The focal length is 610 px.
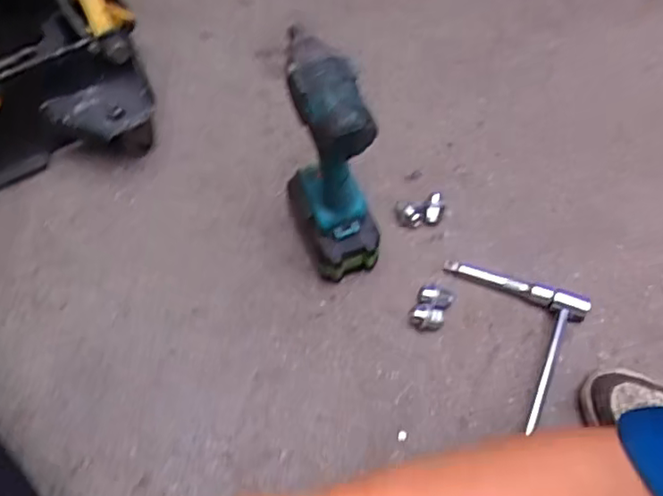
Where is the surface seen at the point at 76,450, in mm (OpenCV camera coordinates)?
(-267, 212, 638)

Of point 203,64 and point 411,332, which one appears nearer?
point 411,332

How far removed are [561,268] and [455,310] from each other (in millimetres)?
138

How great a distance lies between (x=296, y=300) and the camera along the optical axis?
720mm

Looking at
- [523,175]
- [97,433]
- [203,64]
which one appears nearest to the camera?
[97,433]

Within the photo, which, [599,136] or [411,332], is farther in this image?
[599,136]

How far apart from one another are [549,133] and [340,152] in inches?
15.85

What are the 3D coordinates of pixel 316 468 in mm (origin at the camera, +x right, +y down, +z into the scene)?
(-15, 228, 629)

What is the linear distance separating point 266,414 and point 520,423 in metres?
0.273

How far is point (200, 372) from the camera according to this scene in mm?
677

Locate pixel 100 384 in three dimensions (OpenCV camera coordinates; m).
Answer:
(-0.257, 0.152, 0.679)

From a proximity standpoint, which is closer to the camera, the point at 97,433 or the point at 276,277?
the point at 97,433

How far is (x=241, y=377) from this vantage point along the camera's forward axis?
0.675 m

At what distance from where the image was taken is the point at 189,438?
2.096ft

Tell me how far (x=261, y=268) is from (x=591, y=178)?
0.455 meters

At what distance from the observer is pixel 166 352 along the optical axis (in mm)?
692

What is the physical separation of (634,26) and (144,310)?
81.2cm

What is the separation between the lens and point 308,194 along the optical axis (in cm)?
66.1

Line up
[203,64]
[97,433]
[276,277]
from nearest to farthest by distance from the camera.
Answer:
1. [97,433]
2. [276,277]
3. [203,64]

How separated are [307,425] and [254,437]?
0.191 ft

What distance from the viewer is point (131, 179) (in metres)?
0.802

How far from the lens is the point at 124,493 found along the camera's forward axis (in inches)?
23.94

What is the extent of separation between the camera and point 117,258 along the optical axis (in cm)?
77.6
